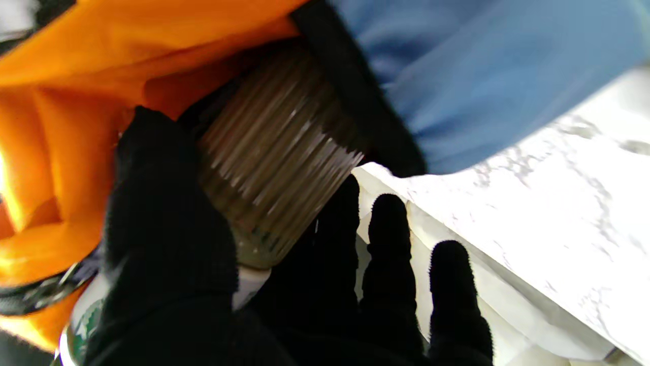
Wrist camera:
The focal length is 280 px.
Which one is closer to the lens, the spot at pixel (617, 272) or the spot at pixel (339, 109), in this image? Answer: The spot at pixel (339, 109).
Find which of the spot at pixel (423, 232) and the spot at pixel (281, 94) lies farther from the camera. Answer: The spot at pixel (423, 232).
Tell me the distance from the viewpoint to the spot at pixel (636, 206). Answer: 160 millimetres.
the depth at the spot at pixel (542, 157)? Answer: 192 millimetres.
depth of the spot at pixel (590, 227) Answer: 201 millimetres.
